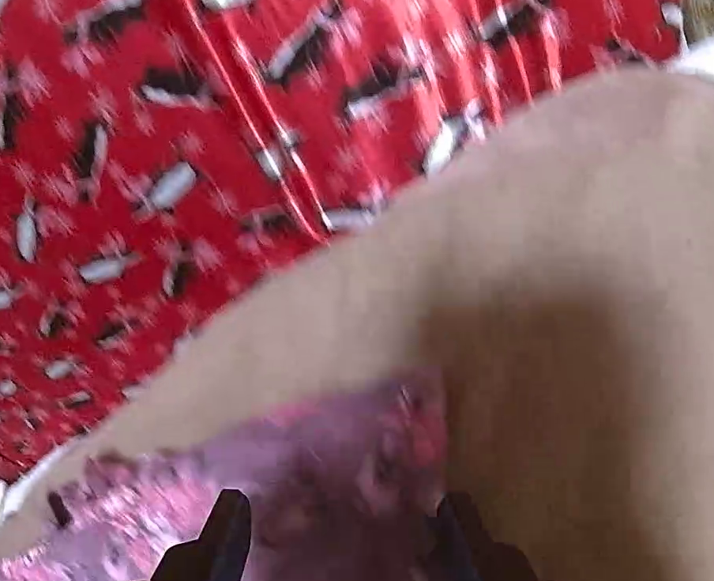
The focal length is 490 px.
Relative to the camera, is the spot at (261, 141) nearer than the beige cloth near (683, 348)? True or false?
false
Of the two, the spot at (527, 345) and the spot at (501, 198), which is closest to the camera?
the spot at (527, 345)
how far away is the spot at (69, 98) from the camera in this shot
22.5 cm
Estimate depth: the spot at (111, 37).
20.7 cm
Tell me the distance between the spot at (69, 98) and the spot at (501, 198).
23.2 cm
